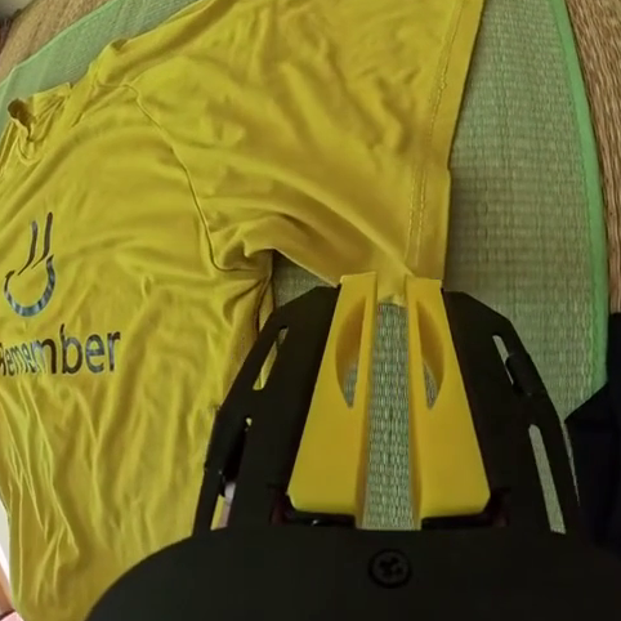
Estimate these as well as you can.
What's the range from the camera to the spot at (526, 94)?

170 millimetres

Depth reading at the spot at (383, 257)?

199 millimetres

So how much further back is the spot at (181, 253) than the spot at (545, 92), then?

95 millimetres

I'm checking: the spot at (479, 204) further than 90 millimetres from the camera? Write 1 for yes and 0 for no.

1

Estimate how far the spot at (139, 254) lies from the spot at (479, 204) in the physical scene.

253 millimetres

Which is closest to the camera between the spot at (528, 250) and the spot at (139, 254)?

the spot at (528, 250)

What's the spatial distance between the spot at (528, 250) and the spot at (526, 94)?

102 millimetres

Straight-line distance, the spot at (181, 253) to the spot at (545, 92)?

273 millimetres

